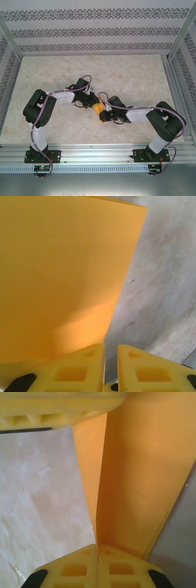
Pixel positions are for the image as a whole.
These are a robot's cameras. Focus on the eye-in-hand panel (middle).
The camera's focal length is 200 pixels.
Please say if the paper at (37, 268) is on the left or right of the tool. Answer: Left, that's it.
